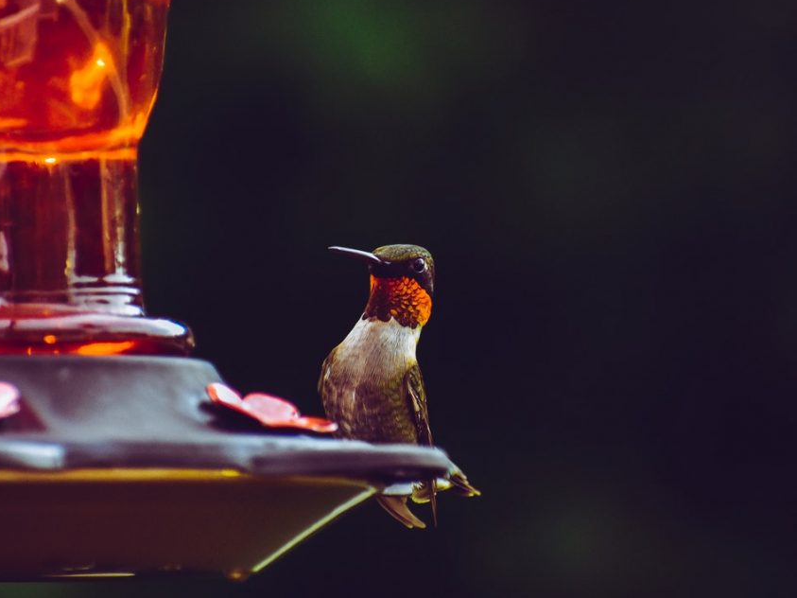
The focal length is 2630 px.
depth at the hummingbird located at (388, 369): 67cm.
